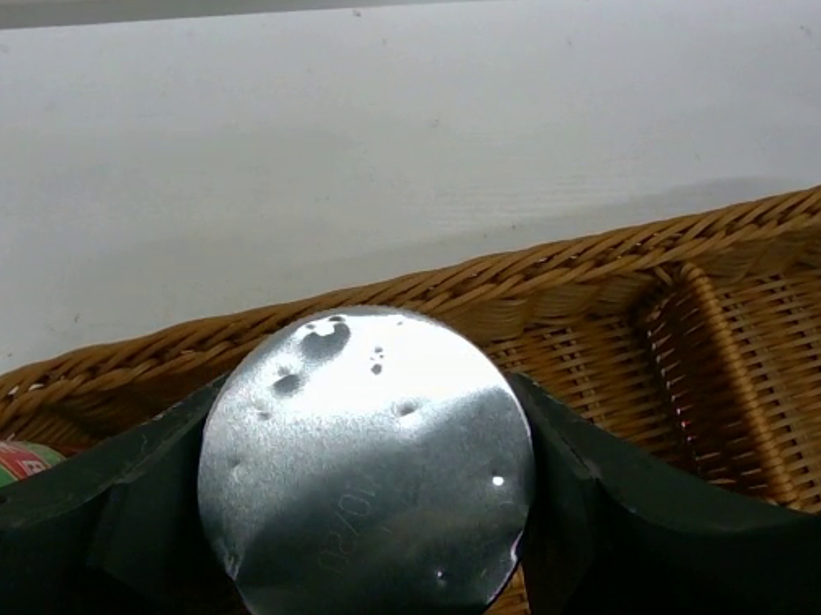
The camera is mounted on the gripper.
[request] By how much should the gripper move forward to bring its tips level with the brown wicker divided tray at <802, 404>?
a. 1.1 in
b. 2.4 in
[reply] b
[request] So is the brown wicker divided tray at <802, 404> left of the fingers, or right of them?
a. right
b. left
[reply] a
